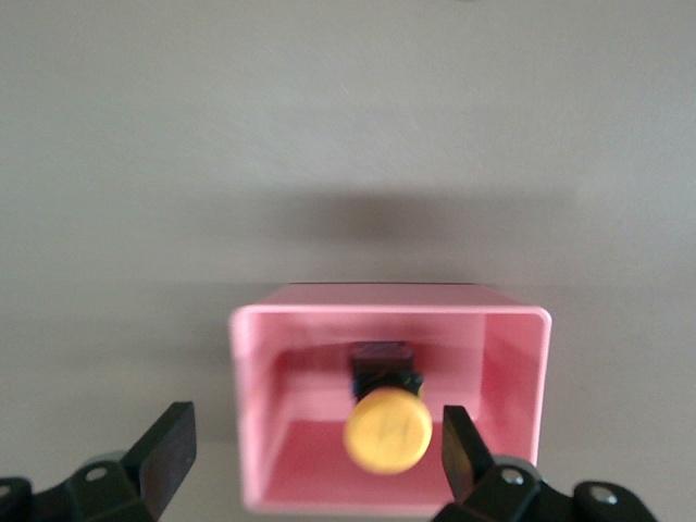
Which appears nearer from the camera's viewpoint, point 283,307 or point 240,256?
point 283,307

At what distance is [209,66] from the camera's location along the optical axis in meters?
0.24

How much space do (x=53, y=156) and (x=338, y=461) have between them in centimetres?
24.7

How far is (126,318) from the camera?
266 mm

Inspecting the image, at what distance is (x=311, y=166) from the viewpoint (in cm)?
24.6

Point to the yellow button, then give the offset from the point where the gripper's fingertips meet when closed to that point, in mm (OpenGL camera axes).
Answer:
(388, 430), offset (28, -16, -27)

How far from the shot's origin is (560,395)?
0.27 meters

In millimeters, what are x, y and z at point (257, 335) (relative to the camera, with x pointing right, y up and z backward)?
(-47, -37, -212)

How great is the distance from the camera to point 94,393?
277 mm

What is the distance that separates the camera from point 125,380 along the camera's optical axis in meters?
0.28

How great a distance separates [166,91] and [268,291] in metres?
0.13

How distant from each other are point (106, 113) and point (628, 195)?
310 millimetres

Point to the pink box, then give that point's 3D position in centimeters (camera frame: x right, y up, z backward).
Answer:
(511, 371), at (8.7, -5.9, -22.7)

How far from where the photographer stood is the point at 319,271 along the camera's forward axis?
25.9 cm

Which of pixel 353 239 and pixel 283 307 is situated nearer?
pixel 283 307

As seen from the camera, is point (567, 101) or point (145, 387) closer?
point (567, 101)

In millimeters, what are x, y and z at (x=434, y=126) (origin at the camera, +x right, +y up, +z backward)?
(48, 78, -241)

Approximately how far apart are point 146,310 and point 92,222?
62 millimetres

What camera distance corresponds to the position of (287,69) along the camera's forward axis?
23.6 cm
